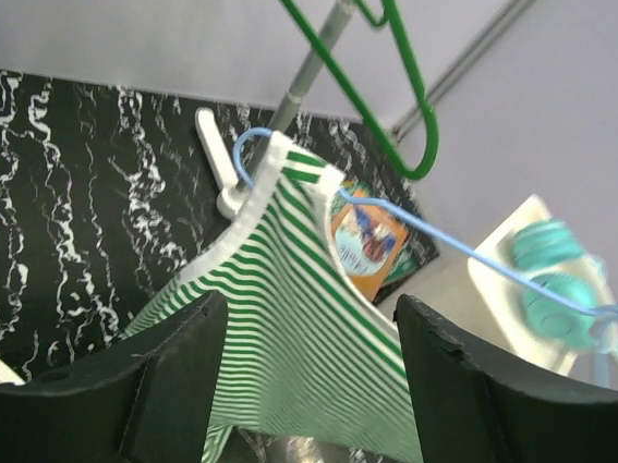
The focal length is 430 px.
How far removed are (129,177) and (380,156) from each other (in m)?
0.574

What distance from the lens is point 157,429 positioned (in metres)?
0.082

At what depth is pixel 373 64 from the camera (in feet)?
2.934

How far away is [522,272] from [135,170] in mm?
596

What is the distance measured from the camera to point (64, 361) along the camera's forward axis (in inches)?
19.24

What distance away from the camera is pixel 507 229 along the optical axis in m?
0.563

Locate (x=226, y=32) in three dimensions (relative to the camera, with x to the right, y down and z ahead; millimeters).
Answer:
(-137, -330, 714)

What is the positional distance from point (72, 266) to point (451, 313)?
48.2 cm

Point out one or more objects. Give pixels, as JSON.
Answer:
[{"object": "hanger", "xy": [487, 263]}]

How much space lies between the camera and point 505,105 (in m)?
0.898

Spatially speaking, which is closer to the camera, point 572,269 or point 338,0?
point 338,0

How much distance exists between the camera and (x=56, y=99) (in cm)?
66.5

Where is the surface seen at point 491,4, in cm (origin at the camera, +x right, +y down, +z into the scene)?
(36.7, -45.6, 85.1)

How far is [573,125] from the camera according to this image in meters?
0.792

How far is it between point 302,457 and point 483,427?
556 mm

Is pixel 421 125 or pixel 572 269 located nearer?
pixel 572 269

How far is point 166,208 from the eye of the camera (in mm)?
657

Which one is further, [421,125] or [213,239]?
[421,125]
